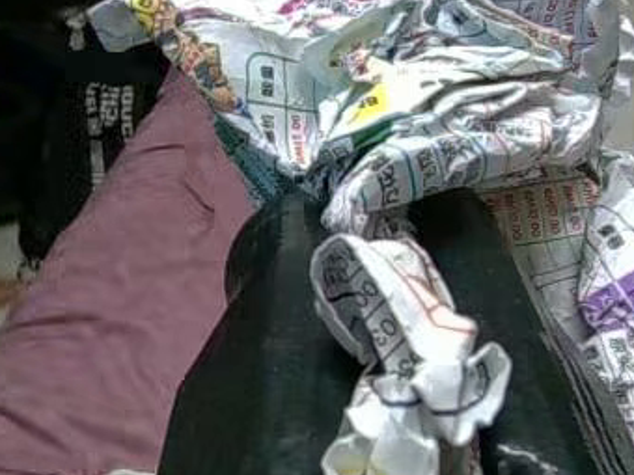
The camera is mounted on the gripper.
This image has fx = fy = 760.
Seen from the camera, of the spot at (51, 291) and the spot at (289, 77) the further one is the spot at (51, 291).
Between the spot at (0, 470) and the spot at (474, 218), the one closer to the camera is the spot at (474, 218).
From the viewpoint of this photo, the spot at (565, 211) is 0.105 metres away.
The spot at (452, 94) sits 0.092 metres from the camera.
In this image, the depth of the spot at (521, 92) is roughly 0.096 metres.
Between the spot at (51, 291) and the spot at (452, 94), the distance is 0.630 metres.
